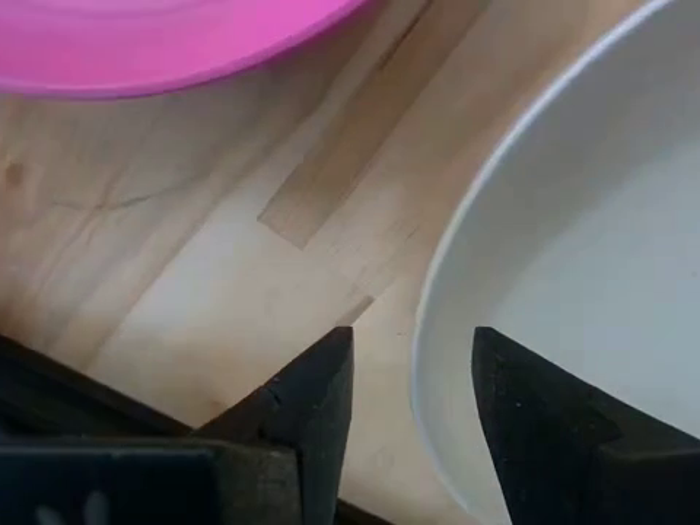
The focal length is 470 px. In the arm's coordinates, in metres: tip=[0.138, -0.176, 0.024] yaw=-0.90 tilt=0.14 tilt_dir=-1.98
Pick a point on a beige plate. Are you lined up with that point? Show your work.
Beige plate: pixel (665, 250)
Going straight down, the gripper lands at: (402, 272)
Gap right in the picture ≈ 0.081 m
Gap up in the picture ≈ 0.005 m
Picture right, in the arm's axes = (cos(yaw), sin(yaw)) = (cos(-0.90), sin(-0.90)) = (0.622, -0.783)
Picture up, in the arm's axes = (-sin(yaw), cos(yaw)) = (0.783, 0.622)
Move = gap right · picture right + gap up · picture up = 0.081 · (0.622, -0.783) + 0.005 · (0.783, 0.622) = (0.054, -0.060) m
Target = tip + move = (0.138, -0.176) + (0.054, -0.060) = (0.192, -0.236) m
Distance to move = √(0.054² + (-0.060)²) = 0.081 m
Lined up (within 0.02 m)? 0.081 ≥ 0.02, so no
